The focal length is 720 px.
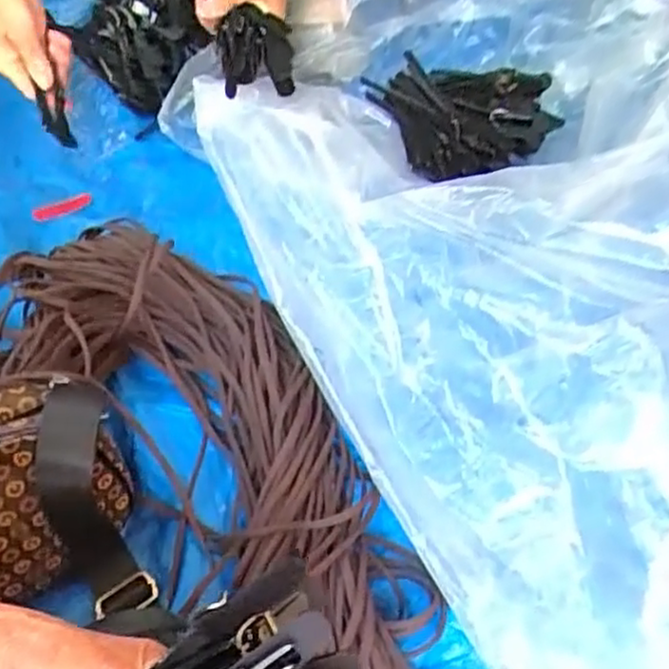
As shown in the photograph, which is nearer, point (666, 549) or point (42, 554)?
point (666, 549)

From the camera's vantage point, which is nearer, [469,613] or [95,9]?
[469,613]

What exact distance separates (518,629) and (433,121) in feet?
1.46

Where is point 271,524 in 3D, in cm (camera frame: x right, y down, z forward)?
(-4.2, 12.5, 47.3)

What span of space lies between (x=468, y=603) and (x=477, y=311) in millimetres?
201

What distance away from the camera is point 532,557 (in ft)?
1.48

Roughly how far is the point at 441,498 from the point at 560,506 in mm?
77

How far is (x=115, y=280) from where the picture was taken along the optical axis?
1.827ft

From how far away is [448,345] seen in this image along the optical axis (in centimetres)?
52.6

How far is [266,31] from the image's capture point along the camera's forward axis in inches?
24.52

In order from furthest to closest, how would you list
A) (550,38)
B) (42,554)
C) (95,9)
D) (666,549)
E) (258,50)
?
(95,9)
(550,38)
(258,50)
(42,554)
(666,549)

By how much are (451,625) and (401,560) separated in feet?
0.18

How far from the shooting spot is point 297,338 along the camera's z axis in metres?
0.53

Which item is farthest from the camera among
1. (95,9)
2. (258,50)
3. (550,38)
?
(95,9)

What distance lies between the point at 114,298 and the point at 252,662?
1.064 feet

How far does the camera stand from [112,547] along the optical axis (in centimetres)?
46.8

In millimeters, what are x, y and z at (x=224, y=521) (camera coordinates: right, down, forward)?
(-77, 132, 505)

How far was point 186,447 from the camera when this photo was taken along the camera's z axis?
0.55m

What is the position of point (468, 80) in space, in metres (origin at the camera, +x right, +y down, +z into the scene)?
(0.133, -0.251, 0.708)

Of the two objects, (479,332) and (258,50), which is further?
(258,50)

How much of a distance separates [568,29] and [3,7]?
0.53 meters

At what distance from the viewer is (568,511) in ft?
1.50

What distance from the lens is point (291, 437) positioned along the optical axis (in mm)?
510
